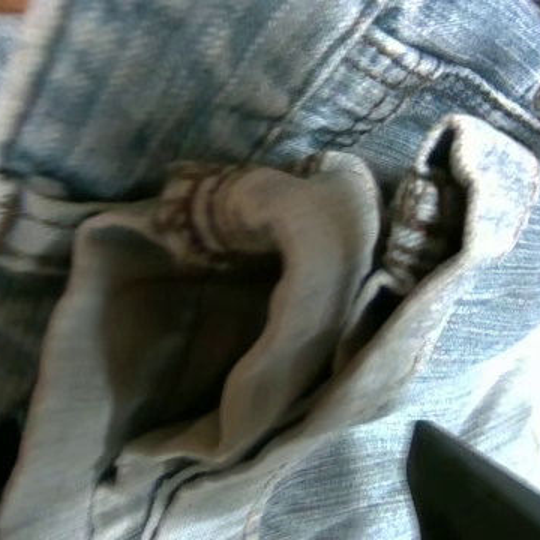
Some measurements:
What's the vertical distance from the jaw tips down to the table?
About 3.6 cm.
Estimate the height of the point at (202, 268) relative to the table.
About 1.6 cm.
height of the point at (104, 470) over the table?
About 2.0 cm.
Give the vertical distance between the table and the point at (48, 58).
About 0.0 cm.
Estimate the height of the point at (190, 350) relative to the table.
About 2.0 cm.
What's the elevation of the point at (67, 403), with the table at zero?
About 1.7 cm.
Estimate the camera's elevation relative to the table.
About 9.1 cm.
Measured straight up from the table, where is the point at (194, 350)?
About 2.0 cm.
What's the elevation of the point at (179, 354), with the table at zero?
About 2.0 cm.
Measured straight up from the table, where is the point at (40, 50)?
About 0.0 cm.
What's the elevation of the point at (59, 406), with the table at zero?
About 1.7 cm.
